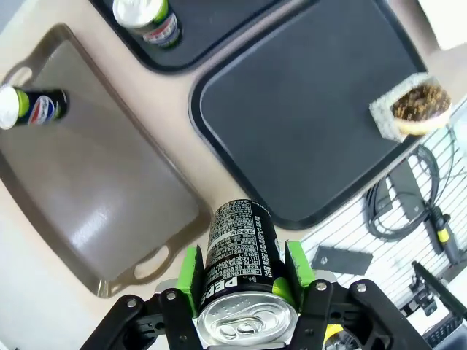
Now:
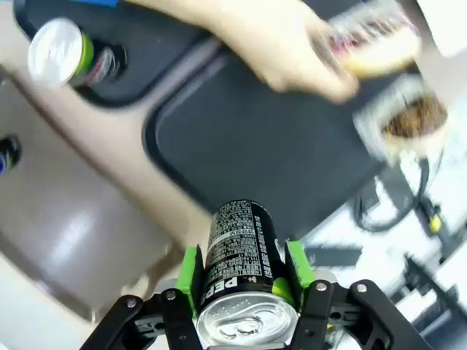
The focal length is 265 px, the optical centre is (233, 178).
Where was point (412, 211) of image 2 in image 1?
[422, 221]
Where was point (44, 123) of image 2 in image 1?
[97, 85]
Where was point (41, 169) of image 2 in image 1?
[86, 127]
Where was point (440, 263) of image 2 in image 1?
[448, 280]
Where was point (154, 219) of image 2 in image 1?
[186, 185]
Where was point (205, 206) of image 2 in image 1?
[235, 176]
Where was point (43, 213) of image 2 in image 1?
[77, 171]
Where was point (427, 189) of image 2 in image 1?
[437, 200]
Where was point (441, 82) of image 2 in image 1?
[447, 88]
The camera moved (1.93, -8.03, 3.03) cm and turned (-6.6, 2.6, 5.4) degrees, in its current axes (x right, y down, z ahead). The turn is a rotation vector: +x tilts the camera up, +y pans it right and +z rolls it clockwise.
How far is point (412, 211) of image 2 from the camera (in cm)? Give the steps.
Same point in image 1: (422, 221)
Lens distortion: too large to triangulate
Depth ≈ 55.2 cm
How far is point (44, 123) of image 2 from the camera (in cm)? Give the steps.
Same point in image 1: (97, 85)
Lens distortion: too large to triangulate
Depth ≈ 27.3 cm
